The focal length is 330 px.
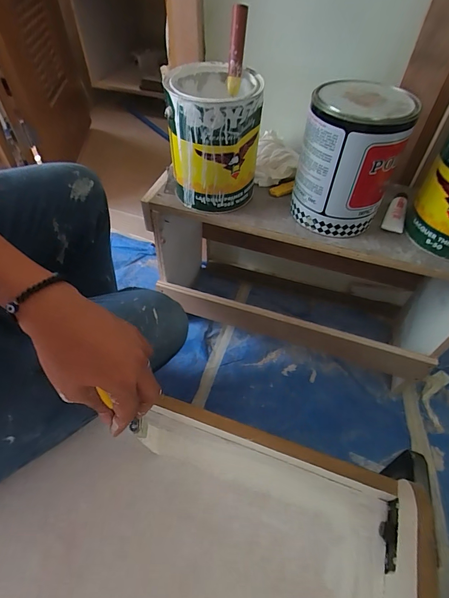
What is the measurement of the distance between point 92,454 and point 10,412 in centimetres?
12.8

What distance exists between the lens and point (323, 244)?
0.60 metres

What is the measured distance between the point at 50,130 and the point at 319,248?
4.180 feet

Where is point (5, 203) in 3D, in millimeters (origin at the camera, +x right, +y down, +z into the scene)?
(-319, -139, 484)

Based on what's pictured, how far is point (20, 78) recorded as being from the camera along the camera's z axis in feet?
3.83

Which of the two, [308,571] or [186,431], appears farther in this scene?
[186,431]

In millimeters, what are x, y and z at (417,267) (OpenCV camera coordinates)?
(337, -55, 580)

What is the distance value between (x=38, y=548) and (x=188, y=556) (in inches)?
6.63

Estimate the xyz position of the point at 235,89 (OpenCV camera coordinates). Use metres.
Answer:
(0.019, -0.358, 0.567)

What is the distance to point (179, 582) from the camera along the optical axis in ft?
1.17

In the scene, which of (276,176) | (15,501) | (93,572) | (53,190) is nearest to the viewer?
(93,572)

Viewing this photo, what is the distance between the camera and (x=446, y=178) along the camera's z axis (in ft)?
1.67

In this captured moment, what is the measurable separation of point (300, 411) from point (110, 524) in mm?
579

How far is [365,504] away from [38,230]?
1.979 feet

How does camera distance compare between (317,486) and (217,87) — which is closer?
(317,486)

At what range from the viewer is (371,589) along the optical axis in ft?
1.16

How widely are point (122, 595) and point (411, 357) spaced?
2.191ft

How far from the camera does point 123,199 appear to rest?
1975 millimetres

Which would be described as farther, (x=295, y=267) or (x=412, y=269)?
(x=295, y=267)

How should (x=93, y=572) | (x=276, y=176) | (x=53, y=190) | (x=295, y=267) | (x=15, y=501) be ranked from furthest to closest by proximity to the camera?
1. (x=295, y=267)
2. (x=276, y=176)
3. (x=53, y=190)
4. (x=15, y=501)
5. (x=93, y=572)

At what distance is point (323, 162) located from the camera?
528mm

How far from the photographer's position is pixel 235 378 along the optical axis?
90.6cm

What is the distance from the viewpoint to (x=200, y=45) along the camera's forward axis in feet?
2.28
